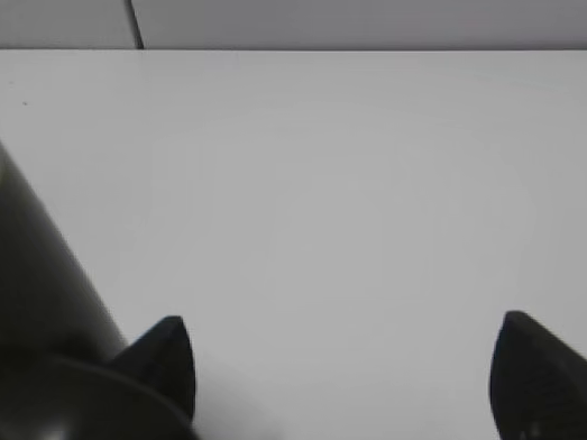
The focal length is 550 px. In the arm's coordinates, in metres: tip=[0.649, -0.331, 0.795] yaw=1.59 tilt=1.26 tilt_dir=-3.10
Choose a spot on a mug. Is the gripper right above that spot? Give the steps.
Mug: at (34, 304)
Spot straight below the gripper: (351, 436)
Offset right in the image ≈ -0.044 m
Offset up in the image ≈ -0.016 m (measured in the arm's xy plane; from this camera angle, the point appears above the landing spot)
Image right, in the arm's axes = (cos(yaw), sin(yaw)) = (cos(1.59), sin(1.59)) = (-0.019, 1.000)
Image up, in the arm's axes = (-sin(yaw), cos(yaw)) = (-1.000, -0.019)
Move = offset right * image right + offset up * image up = -0.044 * (-0.019, 1.000) + (-0.016) * (-1.000, -0.019) = (0.017, -0.044) m
New position = tip + move = (0.649, -0.331) + (0.017, -0.044) = (0.666, -0.375) m
Distance to move = sqrt(0.017^2 + (-0.044)^2) = 0.047 m
Lined up (within 0.02 m)? 0.047 >= 0.02, so no
